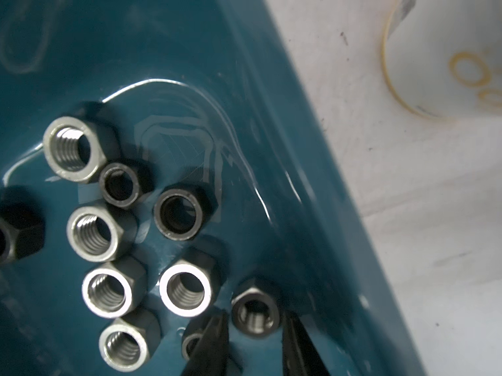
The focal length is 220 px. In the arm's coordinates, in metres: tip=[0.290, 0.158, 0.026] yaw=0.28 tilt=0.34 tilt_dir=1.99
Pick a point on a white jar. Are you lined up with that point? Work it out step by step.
White jar: at (462, 58)
Where the gripper would land: (258, 324)
Offset right in the picture ≈ 0.047 m
Offset up in the picture ≈ 0.085 m
Picture right, in the arm's axes = (cos(yaw), sin(yaw)) = (cos(0.28), sin(0.28)) = (0.961, 0.276)
Picture up, in the arm's axes = (-sin(yaw), cos(yaw)) = (-0.276, 0.961)
Move = offset right × picture right + offset up × picture up = 0.047 × (0.961, 0.276) + 0.085 × (-0.276, 0.961) = (0.022, 0.095) m
Target = tip + move = (0.290, 0.158) + (0.022, 0.095) = (0.312, 0.253) m
Distance to move = √(0.022² + 0.095²) = 0.098 m
Lined up (within 0.02 m)? 0.098 ≥ 0.02, so no
